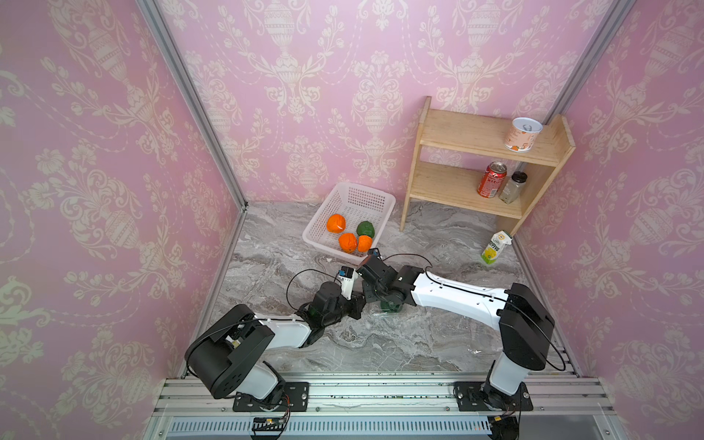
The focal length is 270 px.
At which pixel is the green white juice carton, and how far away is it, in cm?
(499, 241), 93.5 cm
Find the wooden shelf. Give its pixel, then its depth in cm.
(492, 188), 90.4 cm
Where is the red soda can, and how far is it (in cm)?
(489, 184), 89.8 cm
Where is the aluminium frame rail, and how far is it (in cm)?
(345, 406), 74.1 cm
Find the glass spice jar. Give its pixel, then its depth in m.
(510, 193), 0.898 m
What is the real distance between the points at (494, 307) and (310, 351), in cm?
57.9
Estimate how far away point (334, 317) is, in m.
0.745
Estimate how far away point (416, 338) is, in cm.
85.7
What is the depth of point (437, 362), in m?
0.812
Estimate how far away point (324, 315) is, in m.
0.693
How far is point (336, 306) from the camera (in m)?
0.717
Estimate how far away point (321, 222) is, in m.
1.078
